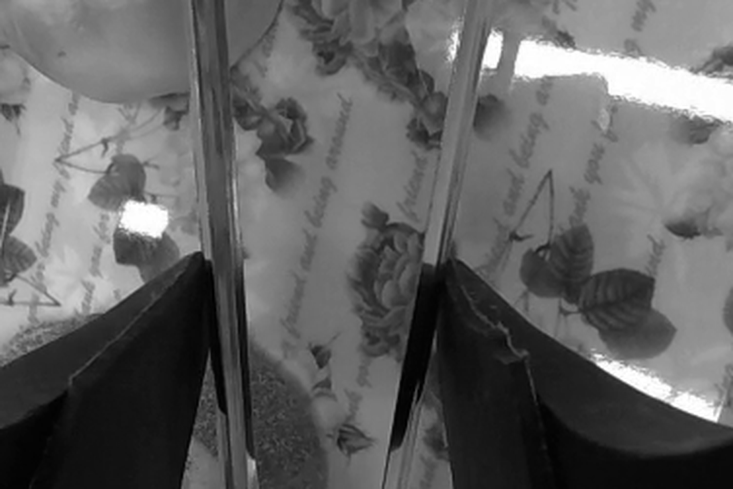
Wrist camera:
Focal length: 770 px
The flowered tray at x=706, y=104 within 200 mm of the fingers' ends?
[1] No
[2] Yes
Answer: 2
